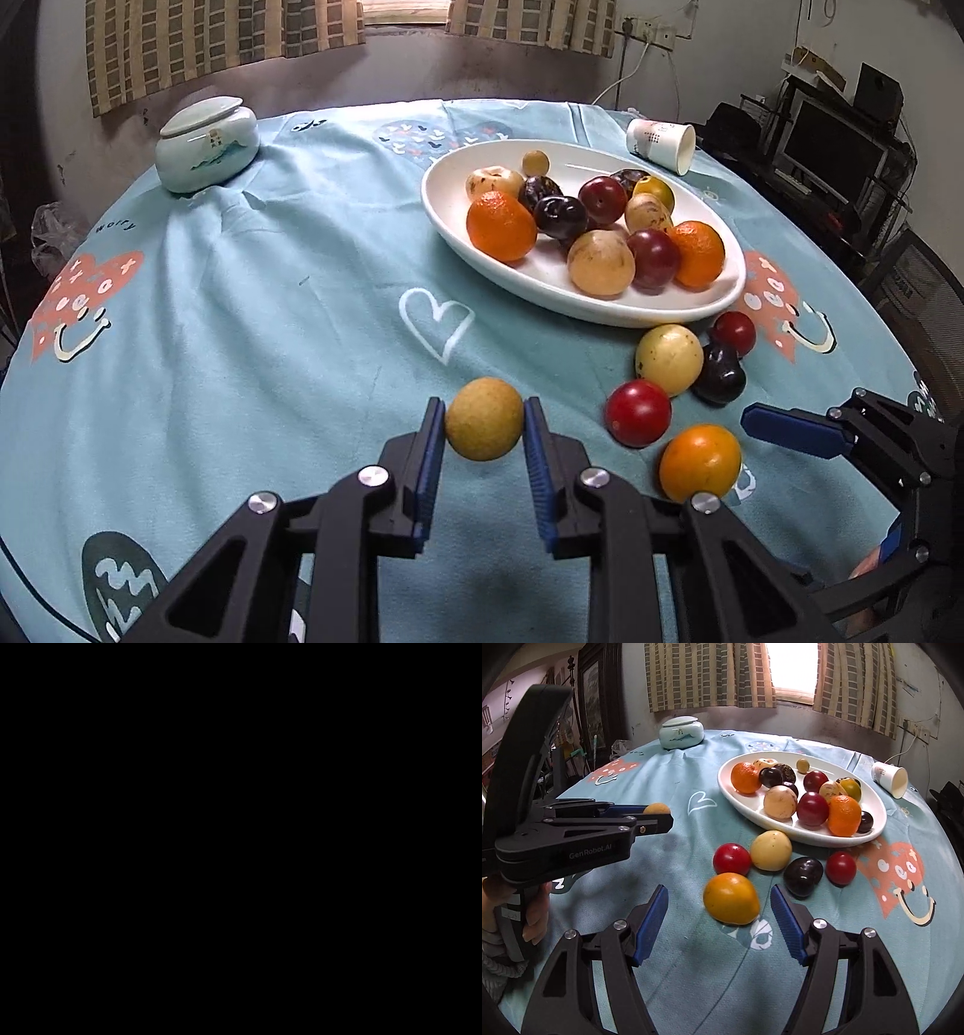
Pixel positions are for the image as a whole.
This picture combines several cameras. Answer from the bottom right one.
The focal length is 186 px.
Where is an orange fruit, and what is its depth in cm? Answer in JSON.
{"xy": [731, 898], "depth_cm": 11.8}
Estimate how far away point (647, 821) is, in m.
0.141
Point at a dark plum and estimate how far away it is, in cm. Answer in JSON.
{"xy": [802, 872], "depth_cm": 13.7}
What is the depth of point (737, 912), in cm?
11.8
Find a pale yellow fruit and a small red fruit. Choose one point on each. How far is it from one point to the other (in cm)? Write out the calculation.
Pale yellow fruit: at (771, 850), depth ≈ 14.7 cm
Small red fruit: at (841, 868), depth ≈ 13.8 cm
Difference in the image plane ≈ 6.8 cm
Depth difference = 14.7 - 13.8 = 0.9 cm
Total distance = √(difference in the image plane² + depth difference²) = √(6.8² + 0.9²) = 6.9 cm
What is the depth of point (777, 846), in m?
0.146
